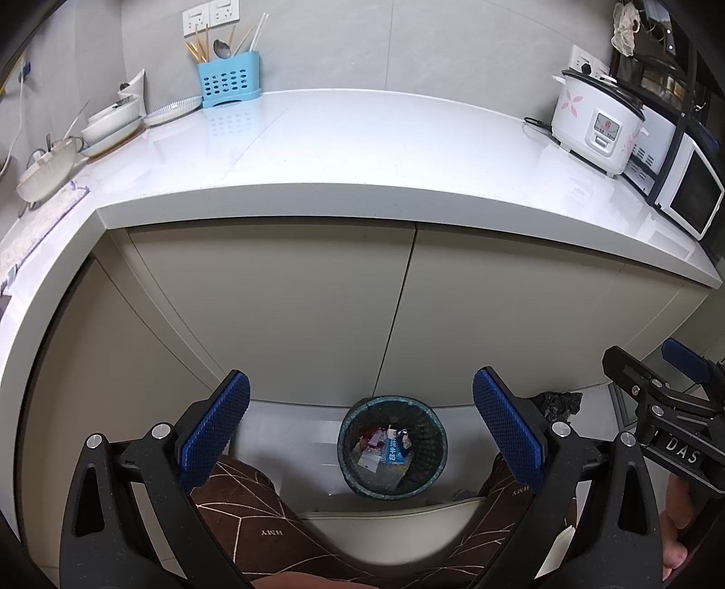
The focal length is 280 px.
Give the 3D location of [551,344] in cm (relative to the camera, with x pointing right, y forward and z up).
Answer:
(42.5, 50.4, -10.4)

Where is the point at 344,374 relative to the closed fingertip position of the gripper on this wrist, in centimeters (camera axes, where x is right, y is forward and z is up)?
(-3.4, 47.2, -13.6)

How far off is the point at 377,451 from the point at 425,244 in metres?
0.692

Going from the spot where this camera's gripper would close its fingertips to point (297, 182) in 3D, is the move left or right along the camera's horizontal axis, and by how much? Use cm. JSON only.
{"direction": "left", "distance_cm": 5.6}

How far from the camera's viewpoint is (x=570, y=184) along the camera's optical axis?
0.307 m

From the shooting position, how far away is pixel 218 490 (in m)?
0.288

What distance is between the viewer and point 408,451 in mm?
755

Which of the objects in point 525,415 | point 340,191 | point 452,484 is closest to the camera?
point 525,415

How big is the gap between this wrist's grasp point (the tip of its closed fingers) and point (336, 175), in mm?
186

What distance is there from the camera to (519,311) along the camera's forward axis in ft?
1.334

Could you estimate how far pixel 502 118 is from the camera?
52.6 centimetres

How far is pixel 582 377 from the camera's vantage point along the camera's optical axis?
71.3 centimetres

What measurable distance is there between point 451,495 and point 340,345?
703 millimetres

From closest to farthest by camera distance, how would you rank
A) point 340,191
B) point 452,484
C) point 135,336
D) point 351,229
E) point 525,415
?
point 525,415, point 340,191, point 351,229, point 135,336, point 452,484

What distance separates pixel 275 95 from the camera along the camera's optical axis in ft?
1.738

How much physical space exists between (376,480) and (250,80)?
1.098m

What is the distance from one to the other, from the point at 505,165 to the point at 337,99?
1.237 ft

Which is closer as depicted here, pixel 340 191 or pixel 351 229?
pixel 340 191

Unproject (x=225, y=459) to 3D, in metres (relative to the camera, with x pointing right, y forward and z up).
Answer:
(-0.229, 0.376, -0.275)

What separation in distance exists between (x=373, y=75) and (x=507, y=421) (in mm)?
754

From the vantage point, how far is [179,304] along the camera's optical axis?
409mm

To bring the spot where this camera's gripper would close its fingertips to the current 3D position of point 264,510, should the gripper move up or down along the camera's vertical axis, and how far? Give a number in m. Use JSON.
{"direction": "down", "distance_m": 0.267}

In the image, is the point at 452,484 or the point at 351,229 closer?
the point at 351,229

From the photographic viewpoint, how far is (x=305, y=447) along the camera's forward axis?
32.32 inches

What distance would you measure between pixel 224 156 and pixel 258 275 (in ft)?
0.538

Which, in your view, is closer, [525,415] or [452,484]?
[525,415]

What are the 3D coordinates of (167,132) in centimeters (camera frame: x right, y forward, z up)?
(-39.9, 39.9, 34.4)
